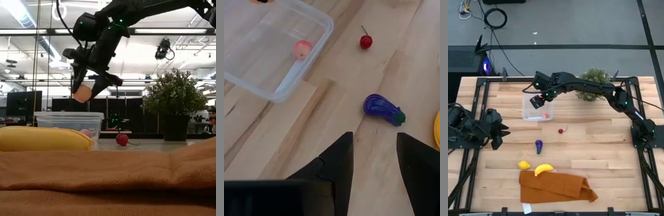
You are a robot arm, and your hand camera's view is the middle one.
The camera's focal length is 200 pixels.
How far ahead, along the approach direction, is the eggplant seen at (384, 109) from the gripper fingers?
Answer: 199 millimetres along the approach axis.
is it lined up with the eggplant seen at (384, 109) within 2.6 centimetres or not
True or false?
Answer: False
